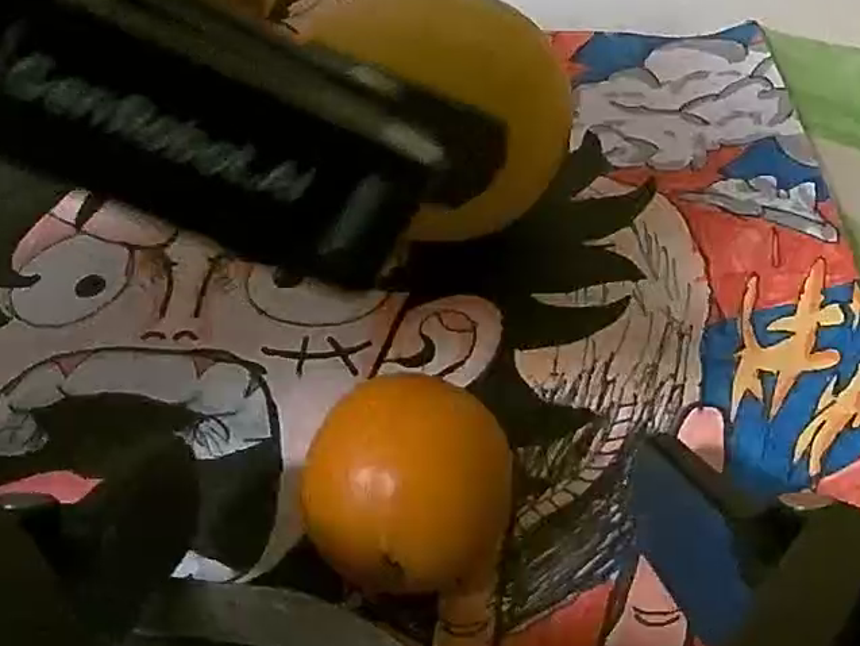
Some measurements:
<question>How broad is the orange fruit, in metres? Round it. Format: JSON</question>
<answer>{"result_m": 0.03}</answer>
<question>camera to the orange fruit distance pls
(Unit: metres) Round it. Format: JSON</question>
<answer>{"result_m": 0.14}</answer>
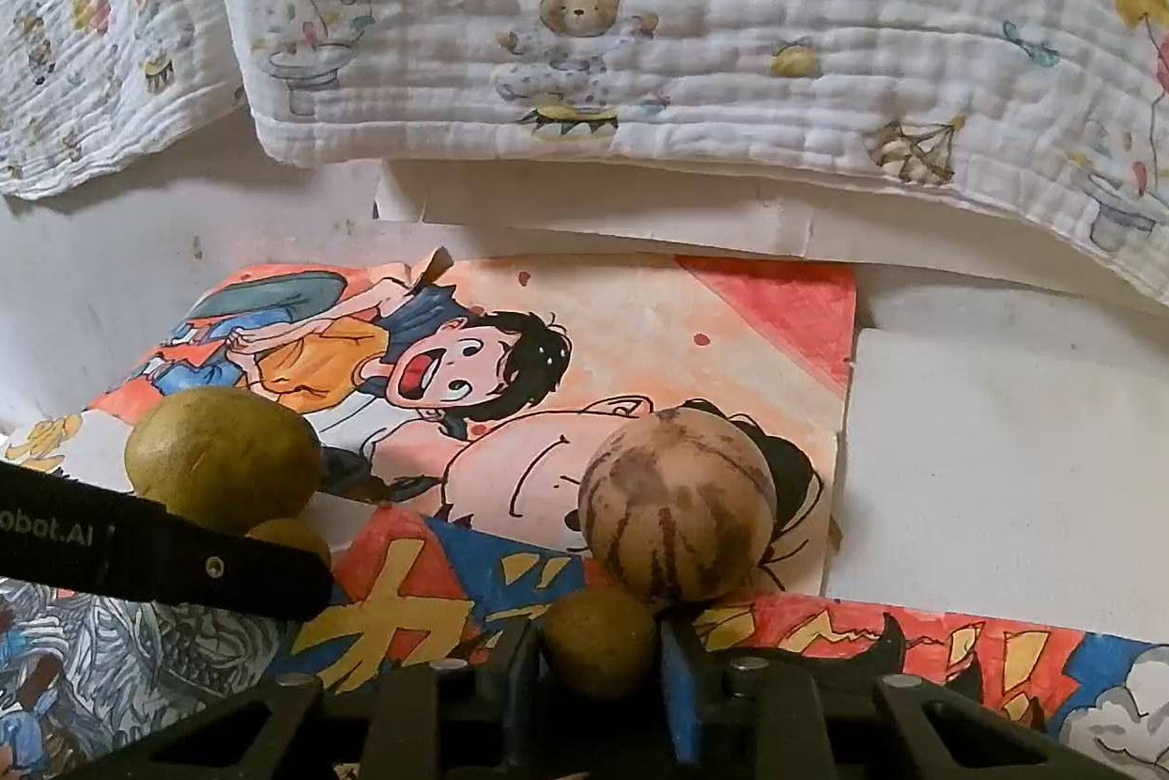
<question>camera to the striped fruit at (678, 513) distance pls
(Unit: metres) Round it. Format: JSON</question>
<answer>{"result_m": 0.16}</answer>
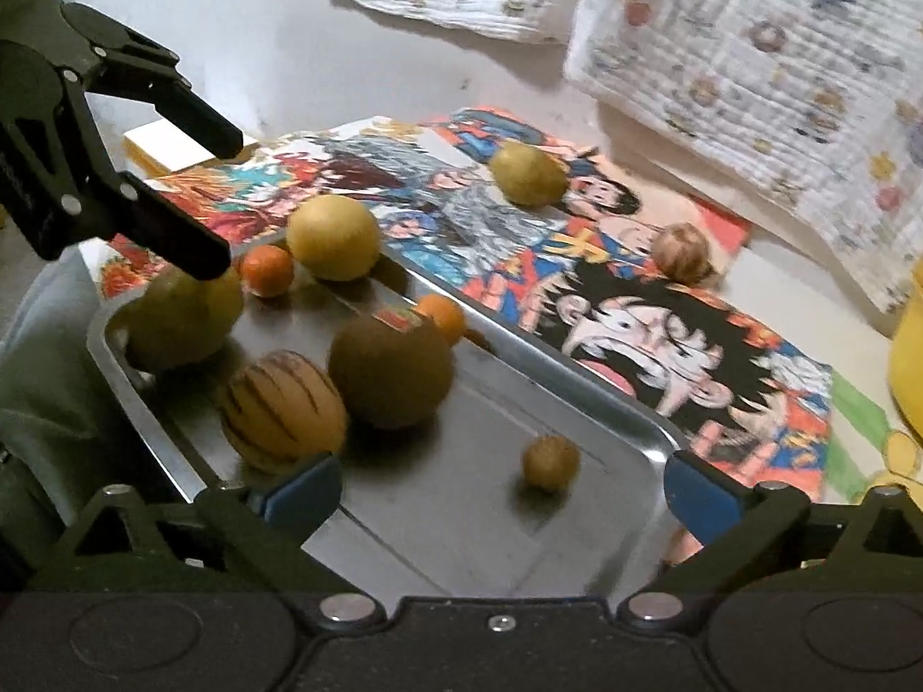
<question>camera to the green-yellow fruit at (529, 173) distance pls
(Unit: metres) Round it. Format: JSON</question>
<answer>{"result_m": 0.44}</answer>
